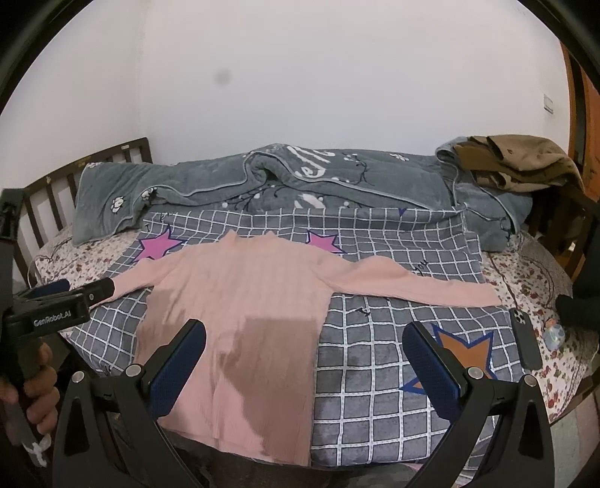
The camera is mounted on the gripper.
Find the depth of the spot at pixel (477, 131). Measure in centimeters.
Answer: 72.5
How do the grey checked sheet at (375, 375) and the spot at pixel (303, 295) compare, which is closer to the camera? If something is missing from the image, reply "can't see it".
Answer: grey checked sheet at (375, 375)
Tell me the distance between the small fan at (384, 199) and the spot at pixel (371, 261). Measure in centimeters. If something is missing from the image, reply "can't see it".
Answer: can't see it
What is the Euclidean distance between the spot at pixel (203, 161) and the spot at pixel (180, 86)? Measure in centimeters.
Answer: 53.9
